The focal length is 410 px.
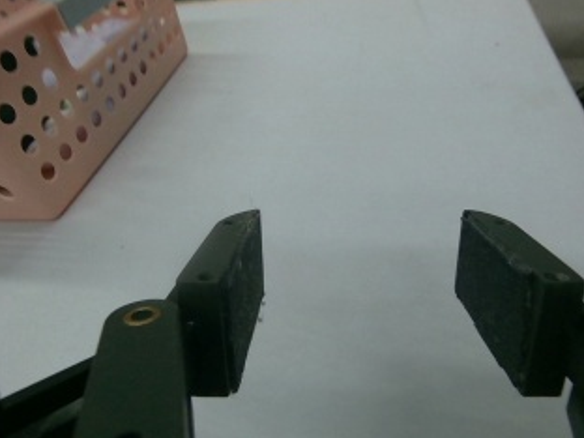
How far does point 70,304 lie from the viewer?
17.5 cm

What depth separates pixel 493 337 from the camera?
0.082 metres

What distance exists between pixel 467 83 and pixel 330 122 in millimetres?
87

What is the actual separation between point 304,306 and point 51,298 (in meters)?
0.109

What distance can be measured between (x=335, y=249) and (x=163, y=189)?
102mm

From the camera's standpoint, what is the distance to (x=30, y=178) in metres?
0.198

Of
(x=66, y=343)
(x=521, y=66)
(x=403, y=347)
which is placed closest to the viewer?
(x=403, y=347)

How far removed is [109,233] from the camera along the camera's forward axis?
202 millimetres

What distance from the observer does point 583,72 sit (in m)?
1.285

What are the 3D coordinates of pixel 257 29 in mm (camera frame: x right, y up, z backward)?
(-30, 168, -363)

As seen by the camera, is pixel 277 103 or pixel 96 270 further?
pixel 277 103

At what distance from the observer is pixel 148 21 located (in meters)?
0.276

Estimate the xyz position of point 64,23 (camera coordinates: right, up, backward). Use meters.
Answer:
(-0.103, 0.089, -0.195)

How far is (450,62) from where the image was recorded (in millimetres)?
258

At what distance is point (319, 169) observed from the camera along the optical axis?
0.673 feet

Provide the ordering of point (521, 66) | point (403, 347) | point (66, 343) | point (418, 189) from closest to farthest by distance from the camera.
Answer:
point (403, 347) → point (66, 343) → point (418, 189) → point (521, 66)

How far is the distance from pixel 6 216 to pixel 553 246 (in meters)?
0.252

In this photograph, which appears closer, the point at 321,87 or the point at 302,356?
the point at 302,356

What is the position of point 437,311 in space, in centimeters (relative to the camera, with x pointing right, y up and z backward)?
(5.1, -3.2, -13.7)

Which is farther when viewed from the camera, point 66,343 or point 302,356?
point 66,343

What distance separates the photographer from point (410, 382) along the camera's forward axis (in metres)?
0.123

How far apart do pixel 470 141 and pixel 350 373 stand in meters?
0.133

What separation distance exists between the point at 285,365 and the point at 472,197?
0.106 metres
